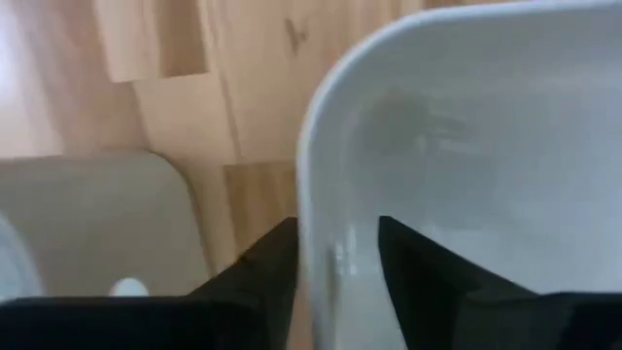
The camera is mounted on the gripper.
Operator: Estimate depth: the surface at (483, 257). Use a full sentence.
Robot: The surface at (483, 257) lies at roughly 0.138 m from the camera.
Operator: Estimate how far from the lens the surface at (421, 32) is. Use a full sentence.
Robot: In this image, the depth of the surface at (421, 32) is roughly 0.123 m.
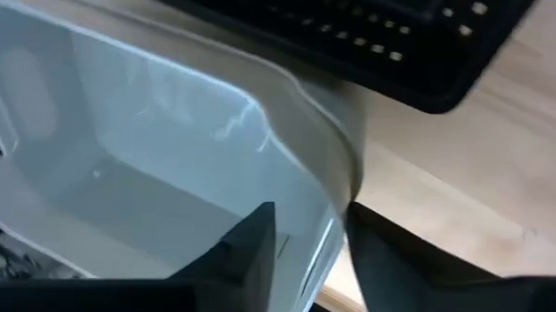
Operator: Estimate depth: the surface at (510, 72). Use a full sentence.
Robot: The surface at (510, 72) lies at roughly 0.131 m from the camera.
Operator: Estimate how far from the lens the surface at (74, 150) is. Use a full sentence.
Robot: In this image, the depth of the surface at (74, 150) is roughly 0.239 m.
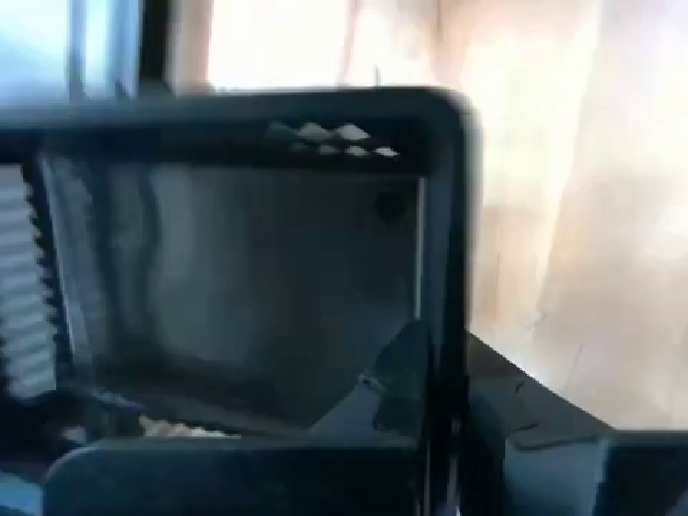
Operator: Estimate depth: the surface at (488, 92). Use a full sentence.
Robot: The surface at (488, 92) lies at roughly 0.161 m from the camera.
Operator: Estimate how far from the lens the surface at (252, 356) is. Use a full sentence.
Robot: In this image, the depth of the surface at (252, 356) is roughly 0.177 m.
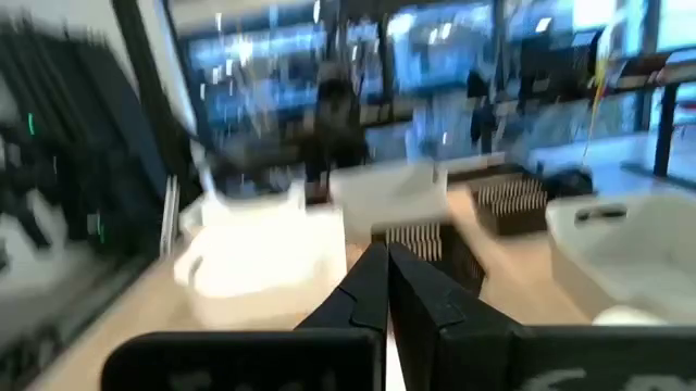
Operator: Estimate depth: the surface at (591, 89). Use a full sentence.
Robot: The surface at (591, 89) lies at roughly 2.292 m from the camera.
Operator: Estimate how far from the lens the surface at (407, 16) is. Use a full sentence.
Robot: In this image, the depth of the surface at (407, 16) is roughly 3.385 m.
